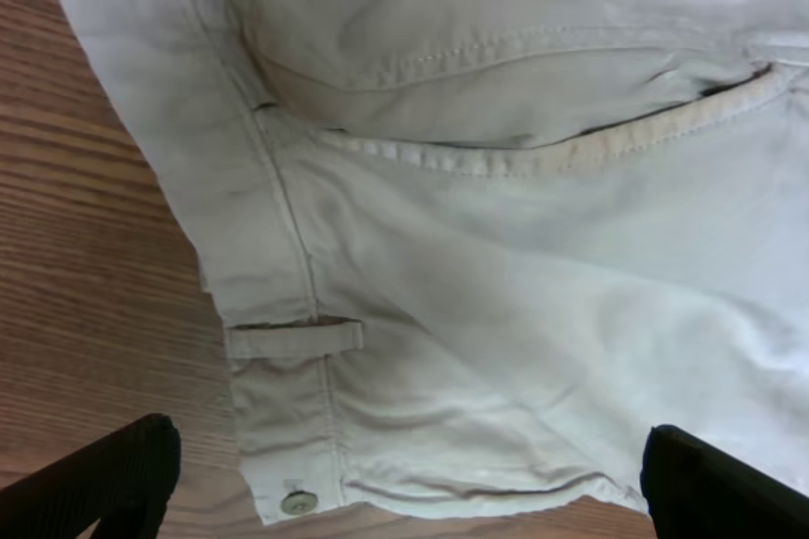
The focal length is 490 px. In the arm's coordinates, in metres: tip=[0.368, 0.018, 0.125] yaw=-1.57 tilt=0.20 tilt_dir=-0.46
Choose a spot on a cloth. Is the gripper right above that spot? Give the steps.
Cloth: pixel (603, 283)
Spot straight below the gripper: (387, 267)
Gap right in the image ≈ 0.103 m
Gap up in the image ≈ -0.010 m
Image right, in the arm's axes = (cos(yaw), sin(yaw)) = (cos(-1.57), sin(-1.57)) = (0.001, -1.000)
Image up, in the arm's axes = (-sin(yaw), cos(yaw)) = (1.000, 0.001)
Move = gap right × image right + gap up × image up = 0.103 × (0.001, -1.000) + (-0.010) × (1.000, 0.001) = (-0.010, -0.103) m
Goal = tip + move = (0.368, 0.018) + (-0.010, -0.103) = (0.358, -0.085) m
Distance to move = √((-0.010)² + (-0.103)²) = 0.103 m
Lined up (within 0.02 m)? 0.103 ≥ 0.02, so no
